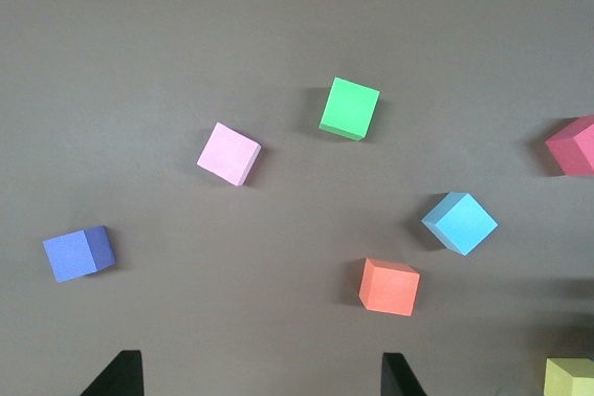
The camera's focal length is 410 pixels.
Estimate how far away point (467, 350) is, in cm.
61.7
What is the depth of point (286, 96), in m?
0.58
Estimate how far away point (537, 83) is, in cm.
57.1
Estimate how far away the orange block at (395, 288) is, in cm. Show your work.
Real size ≈ 7.4 cm
Edge pixels: (361, 282), (415, 292)
Apparent size = √((415 − 361)² + (292 − 282)²) = 55 px
Depth = focal length × real size / apparent size = 410 × 7.4 / 55 = 55.2 cm
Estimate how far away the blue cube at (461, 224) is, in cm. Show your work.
Real size ≈ 7.4 cm
Edge pixels: (440, 203), (479, 242)
Apparent size = √((479 − 440)² + (242 − 203)²) = 55 px
Depth = focal length × real size / apparent size = 410 × 7.4 / 55 = 55.2 cm
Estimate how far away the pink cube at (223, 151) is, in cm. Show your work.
Real size ≈ 6.6 cm
Edge pixels: (206, 143), (251, 166)
Apparent size = √((251 − 206)² + (166 − 143)²) = 51 px
Depth = focal length × real size / apparent size = 410 × 6.6 / 51 = 53.1 cm
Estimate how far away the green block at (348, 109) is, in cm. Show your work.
Real size ≈ 6.7 cm
Edge pixels: (341, 134), (357, 83)
Apparent size = √((357 − 341)² + (134 − 83)²) = 53 px
Depth = focal length × real size / apparent size = 410 × 6.7 / 53 = 51.8 cm
